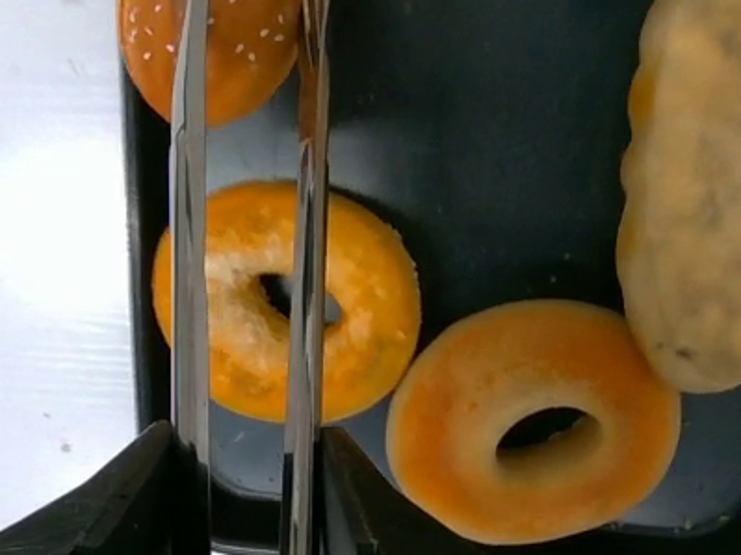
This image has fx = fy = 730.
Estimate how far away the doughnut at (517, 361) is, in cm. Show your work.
Real size ≈ 8.3 cm
Edge pixels: (454, 326), (600, 524)
Size in the image = √((600 - 454)² + (524 - 326)²) = 246 px
Distance from the camera = focal length × real size / size in the image = 730 × 8.3 / 246 = 24.6 cm
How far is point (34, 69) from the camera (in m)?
0.294
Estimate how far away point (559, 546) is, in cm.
27.1
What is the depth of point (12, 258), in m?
0.313
